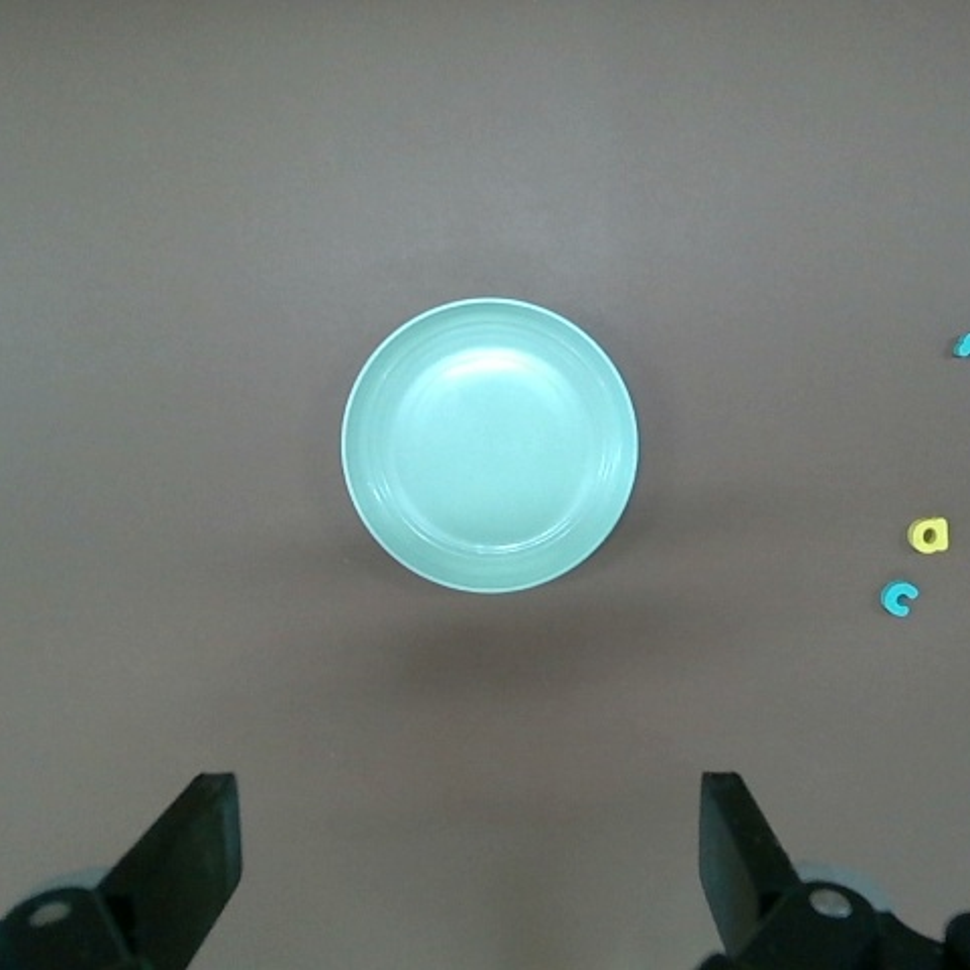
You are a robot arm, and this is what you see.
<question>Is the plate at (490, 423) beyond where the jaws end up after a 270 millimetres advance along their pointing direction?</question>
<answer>Yep.</answer>
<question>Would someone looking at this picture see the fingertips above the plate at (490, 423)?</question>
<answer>Nope.</answer>
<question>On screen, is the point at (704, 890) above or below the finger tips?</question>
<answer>Below.</answer>
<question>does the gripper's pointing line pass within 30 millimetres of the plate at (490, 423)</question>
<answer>Nope.</answer>
